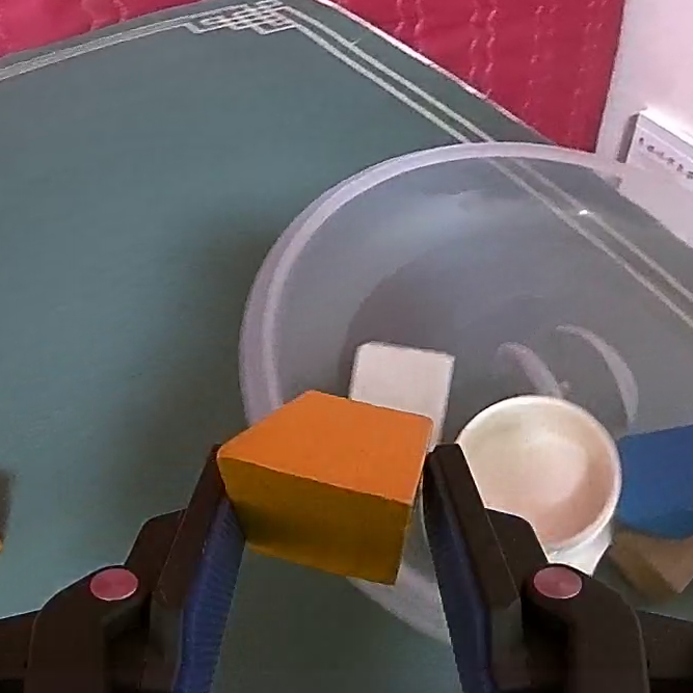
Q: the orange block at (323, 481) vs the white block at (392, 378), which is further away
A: The white block is more distant.
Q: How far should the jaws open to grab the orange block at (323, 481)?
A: I'd estimate 1.2 inches.
